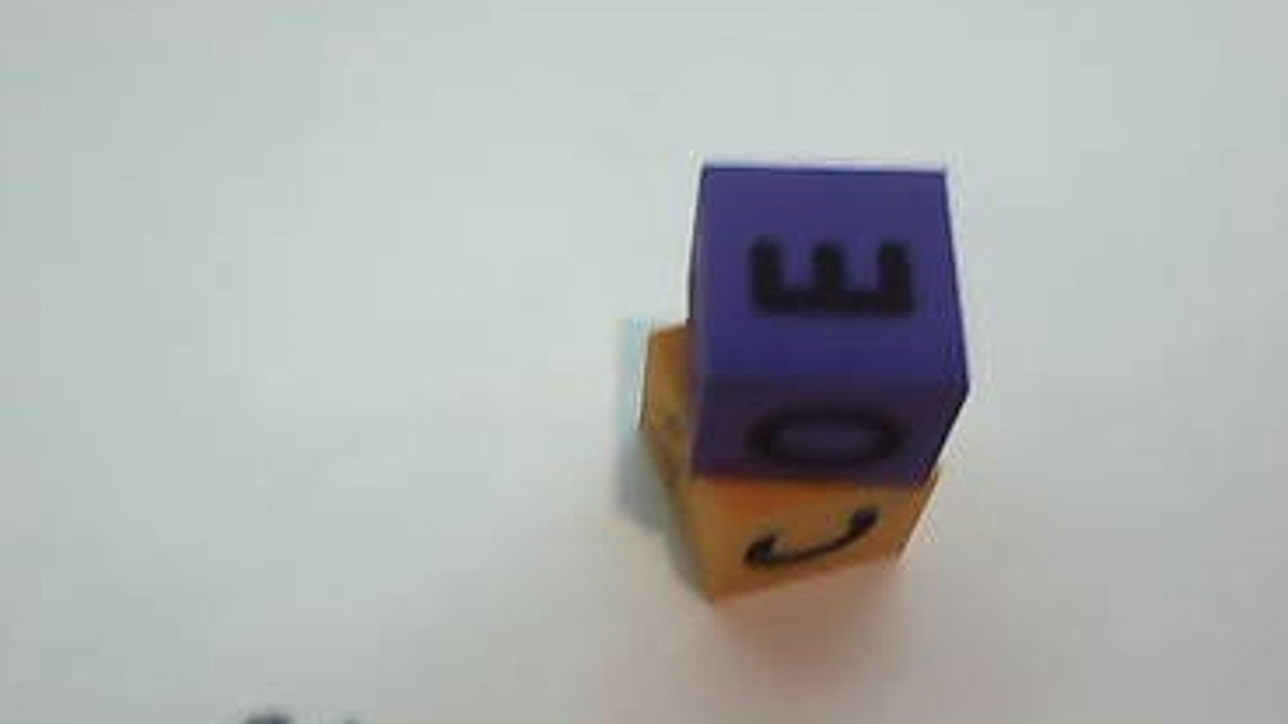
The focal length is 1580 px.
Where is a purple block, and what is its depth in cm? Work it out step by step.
Location: (827, 309)
Endpoints: (823, 478), (831, 171)
Size in pixels = √((831 − 823)² + (478 − 171)²) = 307 px
Real size ≈ 6.6 cm
Depth = focal length × real size / size in pixels = 1580 × 6.6 / 307 = 34.0 cm
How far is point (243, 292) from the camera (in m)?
0.442
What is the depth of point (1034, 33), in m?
0.478
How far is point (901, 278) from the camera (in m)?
0.317
